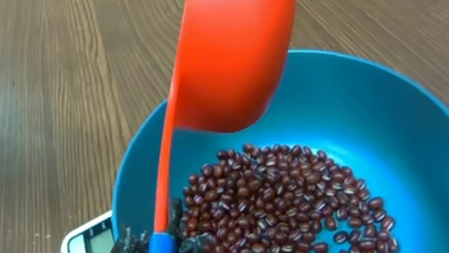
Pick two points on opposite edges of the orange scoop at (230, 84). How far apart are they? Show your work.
Physical span: about 2.8 cm
Endpoints: (174, 73), (272, 93)
Apparent span = sqrt((272 - 174)^2 + (93 - 73)^2) = 100 px
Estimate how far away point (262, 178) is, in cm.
25.8
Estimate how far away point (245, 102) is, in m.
0.112
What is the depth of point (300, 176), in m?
0.252
